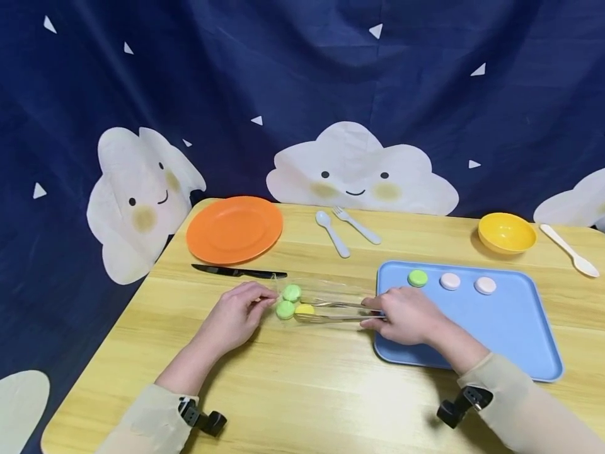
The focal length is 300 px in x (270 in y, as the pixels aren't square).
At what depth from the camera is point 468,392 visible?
0.35m

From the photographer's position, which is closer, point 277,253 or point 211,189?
point 277,253

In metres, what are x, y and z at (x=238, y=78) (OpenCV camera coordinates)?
(-0.110, -0.285, 0.527)

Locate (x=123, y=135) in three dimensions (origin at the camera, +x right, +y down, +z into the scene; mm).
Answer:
(-337, -193, 602)

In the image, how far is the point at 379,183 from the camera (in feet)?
2.14

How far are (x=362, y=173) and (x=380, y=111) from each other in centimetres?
16.3

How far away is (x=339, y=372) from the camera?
1.596 ft

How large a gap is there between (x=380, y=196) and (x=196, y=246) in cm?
43.7

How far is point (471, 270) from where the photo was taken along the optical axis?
0.57 meters

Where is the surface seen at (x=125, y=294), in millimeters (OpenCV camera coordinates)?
(-344, 147, 622)

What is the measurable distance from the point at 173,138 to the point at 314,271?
0.47 m

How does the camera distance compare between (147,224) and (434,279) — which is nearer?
(434,279)

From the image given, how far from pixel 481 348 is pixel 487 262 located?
0.27 m

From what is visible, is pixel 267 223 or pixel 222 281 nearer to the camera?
pixel 222 281

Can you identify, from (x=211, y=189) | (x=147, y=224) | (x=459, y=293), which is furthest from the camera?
(x=211, y=189)

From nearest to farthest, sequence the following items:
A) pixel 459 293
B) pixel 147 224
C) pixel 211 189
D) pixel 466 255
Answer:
pixel 459 293
pixel 466 255
pixel 147 224
pixel 211 189

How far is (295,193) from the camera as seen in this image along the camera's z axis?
0.74 meters

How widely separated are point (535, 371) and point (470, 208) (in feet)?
1.25

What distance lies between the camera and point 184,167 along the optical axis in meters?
0.83

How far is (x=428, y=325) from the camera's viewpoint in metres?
0.40

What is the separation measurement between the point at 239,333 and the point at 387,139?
46.2 centimetres

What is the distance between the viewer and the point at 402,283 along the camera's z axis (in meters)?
0.58

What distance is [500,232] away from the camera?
1.917 ft
